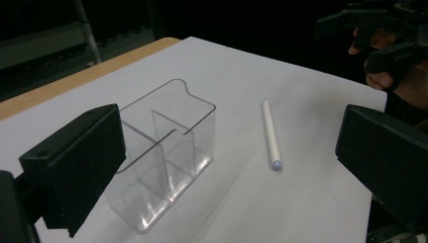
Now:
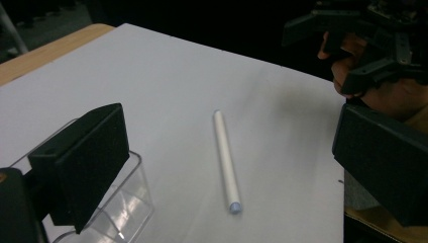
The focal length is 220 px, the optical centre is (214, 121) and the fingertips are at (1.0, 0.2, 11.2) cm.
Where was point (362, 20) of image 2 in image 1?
[389, 17]
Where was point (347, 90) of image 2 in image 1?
[370, 69]
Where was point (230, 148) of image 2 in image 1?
[274, 127]
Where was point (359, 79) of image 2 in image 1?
[381, 58]
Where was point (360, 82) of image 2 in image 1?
[382, 60]
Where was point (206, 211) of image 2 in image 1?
[253, 165]
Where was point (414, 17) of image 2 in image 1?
out of view
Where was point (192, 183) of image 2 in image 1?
[242, 147]
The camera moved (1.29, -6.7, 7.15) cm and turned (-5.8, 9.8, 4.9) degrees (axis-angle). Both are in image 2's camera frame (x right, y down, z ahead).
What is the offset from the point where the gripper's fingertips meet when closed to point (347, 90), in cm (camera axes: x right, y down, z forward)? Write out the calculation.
Same point in image 1: (370, 69)
Lens distortion: small
Corrected for the turn = (370, 69) rotated by (5.8, -9.8, -4.9) degrees = (317, 40)
Disparity in y = 40 − 90 = -50 px
Pixels from centre = 40 − 121 = -81 px
Depth = (focal length × move down − pixels from centre × move ahead) ÷ disparity = (220 × (-6.7) − (-81) × 7.15) ÷ (-50) = (-1474 − (-579.15)) ÷ (-50) = -894.85 ÷ (-50) = 17.9 cm
Right of the camera = (x − centre x) × depth ÷ focal length = (347 − 214) × 17.9 ÷ 220 = 10.8 cm
Down from the camera = (y − centre y) × depth ÷ focal length = (90 − 121) × 17.9 ÷ 220 = -2.5 cm
Offset = (right, down, depth) − fingertips = (10.8, -2.5, 17.9) − (1.0, 0.2, 11.2) = (9.8, -2.7, 6.7) cm
If I closed now, would that point be between the fingertips? no
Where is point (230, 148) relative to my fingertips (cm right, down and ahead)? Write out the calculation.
Same point in image 1: (274, 127)
Lens distortion: small
Corrected for the turn = (274, 127) rotated by (5.8, -9.8, -4.9) degrees = (234, 101)
Disparity in y = 101 − 148 = -47 px
Pixels from centre = 101 − 121 = -20 px
Depth = (focal length × move down − pixels from centre × move ahead) ÷ disparity = (220 × (-6.7) − (-20) × 7.15) ÷ (-47) = (-1474 − (-143)) ÷ (-47) = -1331 ÷ (-47) = 28.3 cm
Right of the camera = (x − centre x) × depth ÷ focal length = (230 − 214) × 28.3 ÷ 220 = 2.1 cm
Down from the camera = (y − centre y) × depth ÷ focal length = (148 − 121) × 28.3 ÷ 220 = 3.5 cm
Offset = (right, down, depth) − fingertips = (2.1, 3.5, 28.3) − (1.0, 0.2, 11.2) = (1.1, 3.3, 17.1) cm
If I closed now, would that point be between the fingertips? no
